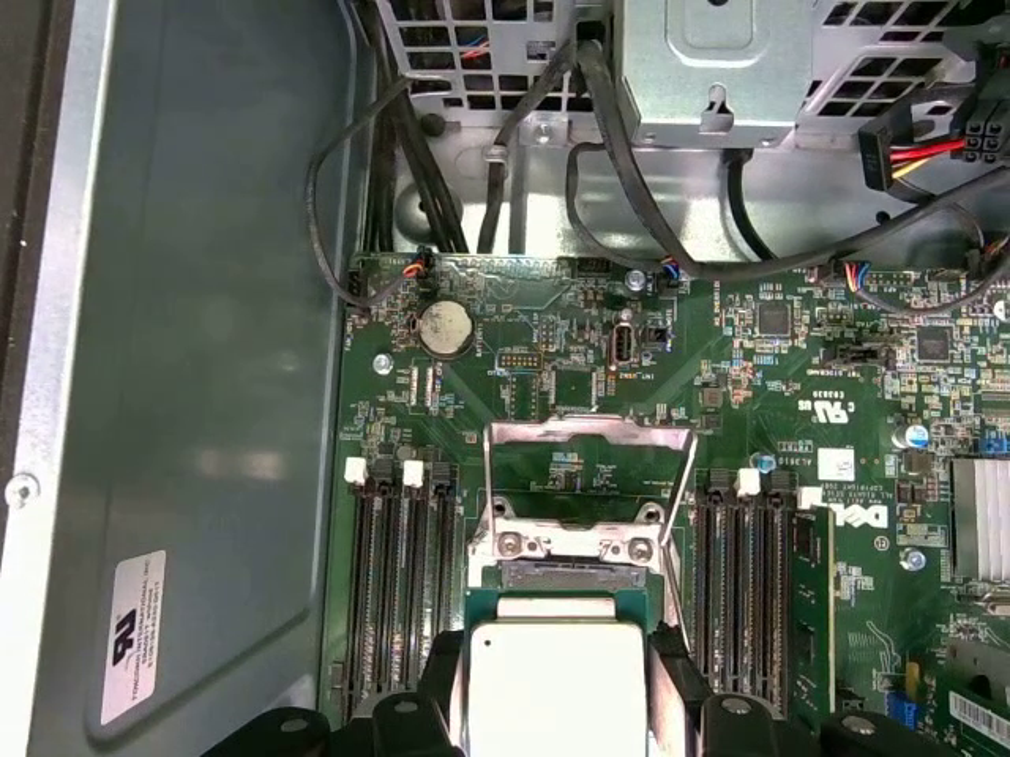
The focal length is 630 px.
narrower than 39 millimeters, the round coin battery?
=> Yes.
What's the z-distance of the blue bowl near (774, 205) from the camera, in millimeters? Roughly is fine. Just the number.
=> Not in this picture.
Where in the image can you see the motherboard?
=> (821, 349)
